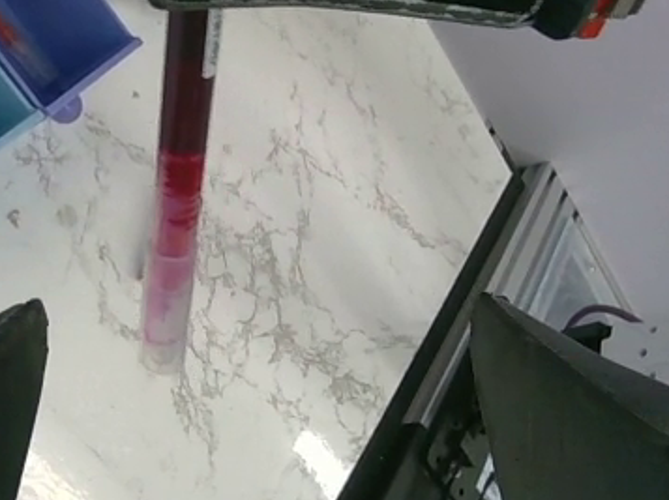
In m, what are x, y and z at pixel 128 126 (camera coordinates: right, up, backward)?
(-0.130, 0.078, -0.452)

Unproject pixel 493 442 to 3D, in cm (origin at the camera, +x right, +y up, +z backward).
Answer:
(2.9, -3.5, -13.9)

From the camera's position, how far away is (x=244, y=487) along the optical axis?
0.478 m

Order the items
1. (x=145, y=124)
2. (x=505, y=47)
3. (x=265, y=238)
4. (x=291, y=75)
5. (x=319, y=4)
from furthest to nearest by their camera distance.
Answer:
(x=505, y=47), (x=291, y=75), (x=265, y=238), (x=145, y=124), (x=319, y=4)

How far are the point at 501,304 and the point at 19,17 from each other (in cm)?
36.3

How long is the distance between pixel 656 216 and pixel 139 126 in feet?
2.033

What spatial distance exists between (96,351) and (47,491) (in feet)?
0.260

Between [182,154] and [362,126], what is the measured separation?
1.631ft

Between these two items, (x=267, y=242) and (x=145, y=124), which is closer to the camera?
(x=145, y=124)

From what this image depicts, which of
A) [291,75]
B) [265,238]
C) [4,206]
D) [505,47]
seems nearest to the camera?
[4,206]

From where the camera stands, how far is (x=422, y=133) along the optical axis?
68.6 cm

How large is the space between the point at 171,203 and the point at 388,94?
53.5cm

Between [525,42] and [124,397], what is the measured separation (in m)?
0.563

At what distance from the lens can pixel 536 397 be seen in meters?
0.116

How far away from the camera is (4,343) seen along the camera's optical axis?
122 mm

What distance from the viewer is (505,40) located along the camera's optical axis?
0.782 m

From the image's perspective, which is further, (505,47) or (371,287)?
(505,47)

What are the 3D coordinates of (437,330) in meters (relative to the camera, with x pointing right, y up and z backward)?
(0.089, -0.070, -0.661)

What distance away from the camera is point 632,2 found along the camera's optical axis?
5.65 inches

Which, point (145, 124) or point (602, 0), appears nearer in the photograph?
point (602, 0)

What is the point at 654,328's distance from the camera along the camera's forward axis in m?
0.529

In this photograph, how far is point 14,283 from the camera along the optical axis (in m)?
0.383

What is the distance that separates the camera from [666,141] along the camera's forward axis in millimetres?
784
